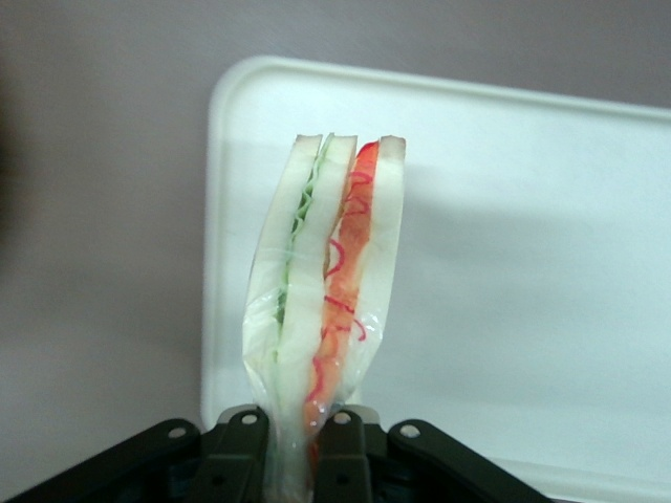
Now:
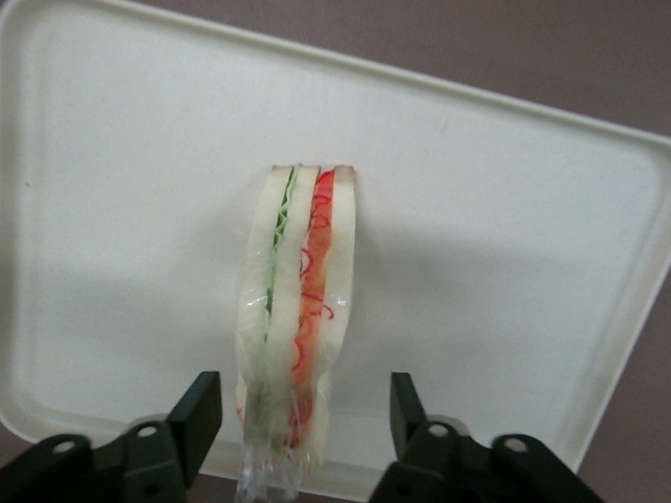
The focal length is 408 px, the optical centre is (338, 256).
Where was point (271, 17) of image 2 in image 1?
[457, 66]
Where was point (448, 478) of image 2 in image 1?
on the gripper
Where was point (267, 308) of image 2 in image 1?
moved
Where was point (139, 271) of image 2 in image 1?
hidden
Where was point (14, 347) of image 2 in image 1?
[222, 374]
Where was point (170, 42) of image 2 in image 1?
[364, 98]
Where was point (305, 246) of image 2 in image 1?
moved
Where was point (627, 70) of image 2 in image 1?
out of view
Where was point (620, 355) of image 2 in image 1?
out of view
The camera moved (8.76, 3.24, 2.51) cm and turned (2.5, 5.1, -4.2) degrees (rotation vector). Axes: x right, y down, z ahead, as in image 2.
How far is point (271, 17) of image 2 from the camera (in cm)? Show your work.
In image 1: (457, 66)
Lens distortion: small
Corrected for the turn = (457, 66) rotated by (-2.5, -5.1, 4.2) degrees = (429, 99)
Shift in x = 429 − 271 = 158 px
Pixels from centre = 429 − 338 = 91 px
Depth = (focal length × move right − pixels from centre × move ahead) / shift = (408 × 8.76 − 91 × 2.51) / 158 = (3574.08 − 228.41) / 158 = 3345.67 / 158 = 21.2 cm
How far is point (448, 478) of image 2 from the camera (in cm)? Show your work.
In image 1: it moves with the camera, so can't triangulate
Depth by eye ≈ 9.3 cm
